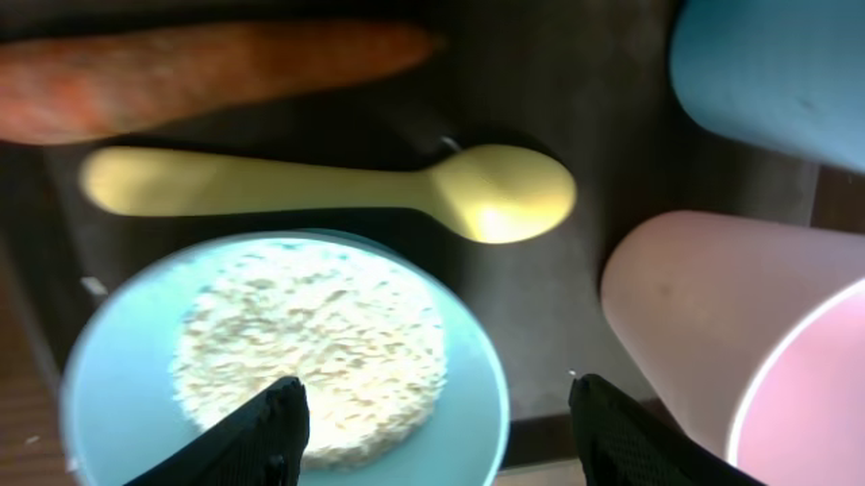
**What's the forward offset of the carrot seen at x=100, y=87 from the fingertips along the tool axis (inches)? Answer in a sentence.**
The approach depth from the fingertips to the carrot seen at x=100, y=87 is about 2.1in.

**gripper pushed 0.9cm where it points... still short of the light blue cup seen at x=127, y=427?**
Yes.

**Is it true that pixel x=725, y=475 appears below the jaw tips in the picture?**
Yes.

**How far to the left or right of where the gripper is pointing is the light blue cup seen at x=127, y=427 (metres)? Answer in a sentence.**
Lining my fingers up with the light blue cup seen at x=127, y=427 takes a sideways move of 0.089m to the left.

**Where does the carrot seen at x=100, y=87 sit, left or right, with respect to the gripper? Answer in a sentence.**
To line up with the carrot seen at x=100, y=87, the gripper must shift left.

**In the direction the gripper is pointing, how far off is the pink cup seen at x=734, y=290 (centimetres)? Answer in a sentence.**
The gripper's remaining advance to be level with the pink cup seen at x=734, y=290 is 1.7cm.

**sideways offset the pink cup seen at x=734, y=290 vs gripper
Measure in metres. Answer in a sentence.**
The off-center distance of the pink cup seen at x=734, y=290 from the gripper centerline is 0.072m to the right.

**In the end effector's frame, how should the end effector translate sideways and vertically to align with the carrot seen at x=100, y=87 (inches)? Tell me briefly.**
Move 3.5in to the left and 2.3in up.

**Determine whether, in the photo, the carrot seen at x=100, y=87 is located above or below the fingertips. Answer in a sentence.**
The carrot seen at x=100, y=87 appears above the fingertips in the photo.

